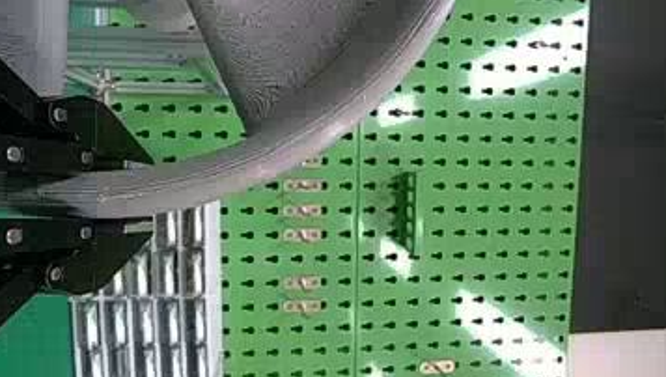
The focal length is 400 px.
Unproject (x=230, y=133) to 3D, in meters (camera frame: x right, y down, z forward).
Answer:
(-0.203, -0.108, 0.787)

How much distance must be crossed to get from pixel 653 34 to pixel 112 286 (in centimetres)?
129.0

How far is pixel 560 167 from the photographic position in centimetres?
89.7

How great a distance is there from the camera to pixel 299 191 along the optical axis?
81.2 centimetres

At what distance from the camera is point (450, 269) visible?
87.5 centimetres

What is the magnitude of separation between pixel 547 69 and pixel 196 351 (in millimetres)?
890

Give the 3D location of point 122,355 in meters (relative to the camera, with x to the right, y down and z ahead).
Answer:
(-0.345, 0.273, 0.634)

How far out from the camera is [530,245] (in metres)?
0.90

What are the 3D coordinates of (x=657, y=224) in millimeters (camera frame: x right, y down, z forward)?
(821, 93, 1045)

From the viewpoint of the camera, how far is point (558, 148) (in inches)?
35.19

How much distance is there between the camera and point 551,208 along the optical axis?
2.973 ft

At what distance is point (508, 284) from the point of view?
898 mm

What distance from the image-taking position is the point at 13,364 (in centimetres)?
49.3

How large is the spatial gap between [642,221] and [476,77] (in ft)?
1.98

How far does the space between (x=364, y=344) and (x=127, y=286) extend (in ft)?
1.61

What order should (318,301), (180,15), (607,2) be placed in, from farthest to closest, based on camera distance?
(607,2)
(318,301)
(180,15)

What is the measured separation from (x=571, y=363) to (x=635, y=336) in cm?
18.9

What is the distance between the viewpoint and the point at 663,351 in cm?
110.2

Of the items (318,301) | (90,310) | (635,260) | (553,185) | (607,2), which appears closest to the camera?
(90,310)

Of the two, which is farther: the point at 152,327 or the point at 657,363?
the point at 657,363

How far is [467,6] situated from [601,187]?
0.56 metres

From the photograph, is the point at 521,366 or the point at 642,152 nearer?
the point at 521,366

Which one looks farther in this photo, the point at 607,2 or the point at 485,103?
the point at 607,2
